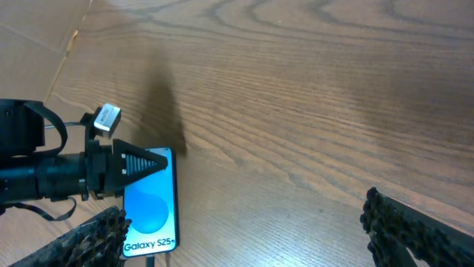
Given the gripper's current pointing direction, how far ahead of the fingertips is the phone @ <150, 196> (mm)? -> Looks like 209 millimetres.
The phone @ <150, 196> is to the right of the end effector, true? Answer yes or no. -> no
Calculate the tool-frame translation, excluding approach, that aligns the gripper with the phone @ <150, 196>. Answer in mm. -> Move the gripper 125 millimetres to the left and 161 millimetres down.
